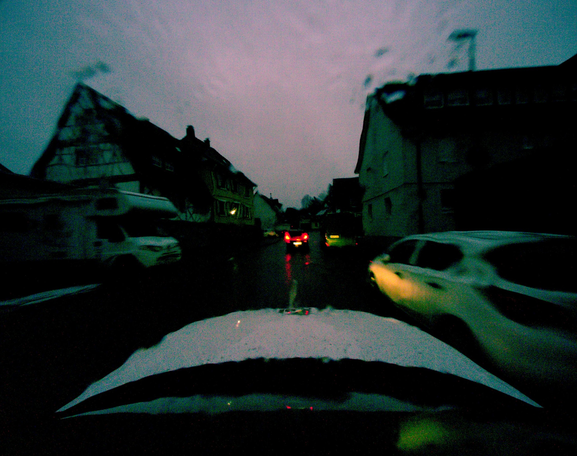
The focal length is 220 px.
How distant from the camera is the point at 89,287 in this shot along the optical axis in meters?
5.88

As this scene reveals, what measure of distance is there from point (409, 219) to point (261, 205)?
38.9 metres

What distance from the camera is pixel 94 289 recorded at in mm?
5640

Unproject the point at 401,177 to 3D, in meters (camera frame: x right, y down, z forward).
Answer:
(5.64, -2.49, 11.12)

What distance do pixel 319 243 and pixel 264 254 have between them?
3372 millimetres

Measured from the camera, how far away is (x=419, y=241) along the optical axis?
10.4 ft

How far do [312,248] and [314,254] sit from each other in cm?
258

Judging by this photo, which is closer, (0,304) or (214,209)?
(0,304)

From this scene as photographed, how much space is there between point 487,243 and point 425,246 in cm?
97

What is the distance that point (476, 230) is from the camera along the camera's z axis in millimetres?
2815

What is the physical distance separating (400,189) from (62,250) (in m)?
14.2

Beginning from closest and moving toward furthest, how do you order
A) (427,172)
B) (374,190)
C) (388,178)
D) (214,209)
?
(427,172), (388,178), (374,190), (214,209)

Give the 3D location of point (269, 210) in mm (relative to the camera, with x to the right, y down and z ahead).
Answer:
(-5123, -3484, 47173)

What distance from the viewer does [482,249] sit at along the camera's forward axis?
2148 mm

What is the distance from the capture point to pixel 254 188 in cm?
2981

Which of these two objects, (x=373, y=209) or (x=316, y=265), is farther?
(x=373, y=209)

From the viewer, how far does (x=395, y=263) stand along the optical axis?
3.72 metres

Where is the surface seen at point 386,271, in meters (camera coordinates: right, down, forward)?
(1.70, 0.79, 3.91)

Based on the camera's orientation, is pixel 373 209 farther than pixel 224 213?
No

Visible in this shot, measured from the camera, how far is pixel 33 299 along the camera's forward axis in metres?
4.93

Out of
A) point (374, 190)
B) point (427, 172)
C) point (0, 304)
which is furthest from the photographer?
point (374, 190)

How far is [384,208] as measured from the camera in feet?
44.7

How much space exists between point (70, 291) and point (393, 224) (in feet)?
44.4
